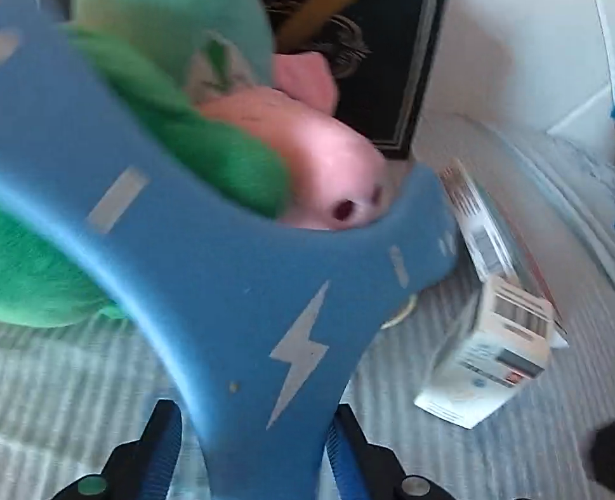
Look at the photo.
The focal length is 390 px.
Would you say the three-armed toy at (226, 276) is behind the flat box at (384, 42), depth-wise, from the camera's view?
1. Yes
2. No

2. No

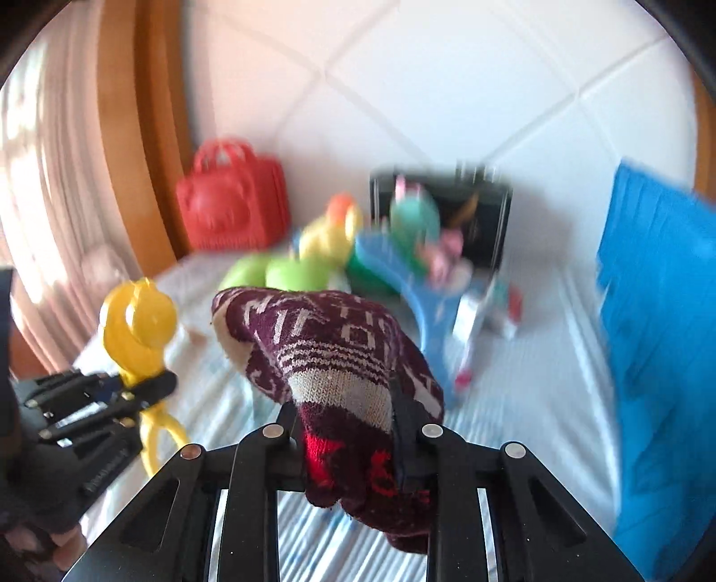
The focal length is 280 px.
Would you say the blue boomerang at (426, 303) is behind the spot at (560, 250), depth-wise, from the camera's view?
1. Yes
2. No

2. No

